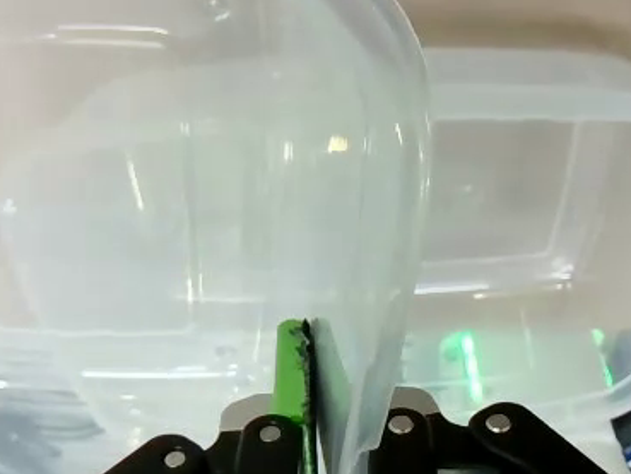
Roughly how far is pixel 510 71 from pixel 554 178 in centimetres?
10.6

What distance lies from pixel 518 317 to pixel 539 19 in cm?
21.6

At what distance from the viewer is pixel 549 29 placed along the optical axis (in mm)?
294

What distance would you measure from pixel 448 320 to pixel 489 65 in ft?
0.65

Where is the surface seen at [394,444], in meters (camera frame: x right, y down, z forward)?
(0.014, 0.038, 0.108)

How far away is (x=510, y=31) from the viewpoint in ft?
0.97

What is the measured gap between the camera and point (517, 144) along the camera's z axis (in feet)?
1.10

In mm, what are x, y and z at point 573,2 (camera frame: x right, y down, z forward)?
(134, -120, 285)

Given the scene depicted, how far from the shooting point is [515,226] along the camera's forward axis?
0.37 meters

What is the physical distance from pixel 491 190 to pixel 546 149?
0.04 metres

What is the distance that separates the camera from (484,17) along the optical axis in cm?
29.1

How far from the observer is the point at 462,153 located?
341 mm

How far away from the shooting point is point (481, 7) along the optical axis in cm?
28.8

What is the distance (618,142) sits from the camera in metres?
0.34

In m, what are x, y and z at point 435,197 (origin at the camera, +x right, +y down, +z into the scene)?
(0.071, -0.023, 0.359)

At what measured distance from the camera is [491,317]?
1.379 feet
